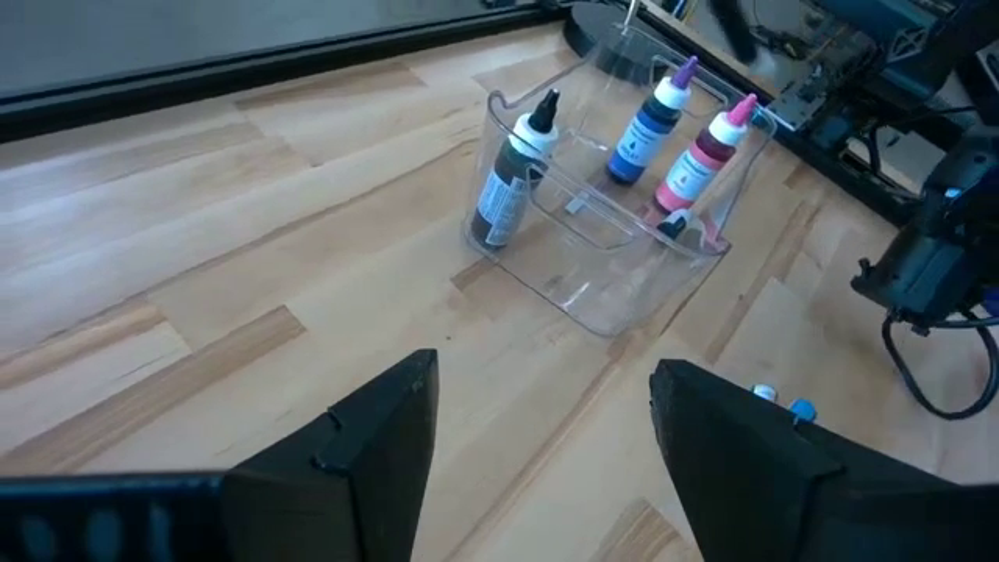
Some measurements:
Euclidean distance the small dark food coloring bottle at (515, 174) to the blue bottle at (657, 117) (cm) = 18.4
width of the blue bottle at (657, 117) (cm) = 3.3
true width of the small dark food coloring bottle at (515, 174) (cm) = 3.0
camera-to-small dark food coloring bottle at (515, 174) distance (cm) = 31.7
